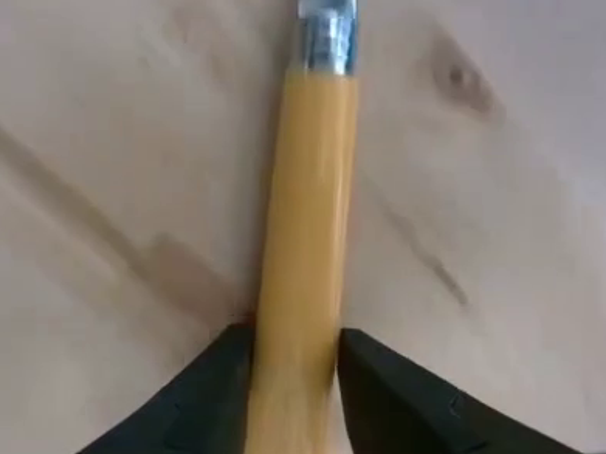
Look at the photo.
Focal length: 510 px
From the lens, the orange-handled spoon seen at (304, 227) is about 3.7 inches away.
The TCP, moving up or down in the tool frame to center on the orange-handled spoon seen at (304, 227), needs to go 1.2 inches up.
